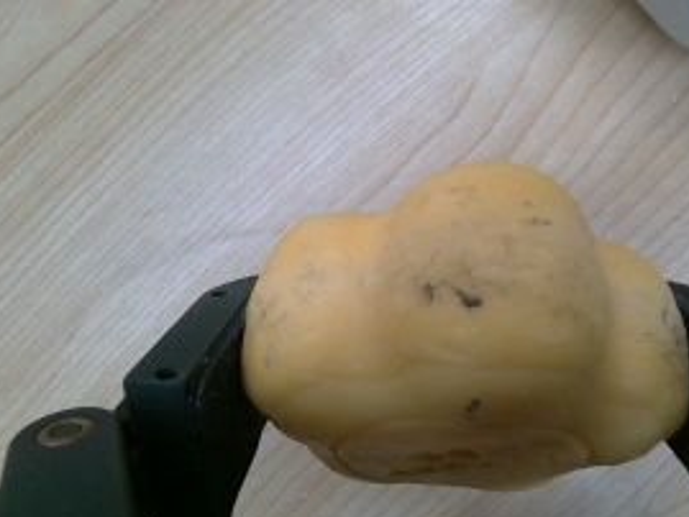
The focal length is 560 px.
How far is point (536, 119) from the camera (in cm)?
15.4
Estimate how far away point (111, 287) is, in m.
0.160
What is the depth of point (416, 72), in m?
0.153
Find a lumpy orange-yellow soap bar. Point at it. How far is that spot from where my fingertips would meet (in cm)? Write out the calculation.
Where the fingertips would meet: at (447, 344), depth ≈ 11.4 cm
Lumpy orange-yellow soap bar: at (464, 359), depth ≈ 6.3 cm
Ahead = object depth - fingertip depth = 6.3 - 11.4 = -5.1 cm
Right of the fingertips ≈ -0.2 cm
Down from the fingertips ≈ -0.2 cm
Total distance = √(ahead² + right² + down²) = √((-5.1)² + (-0.2)² + (-0.2)²) = 5.1 cm
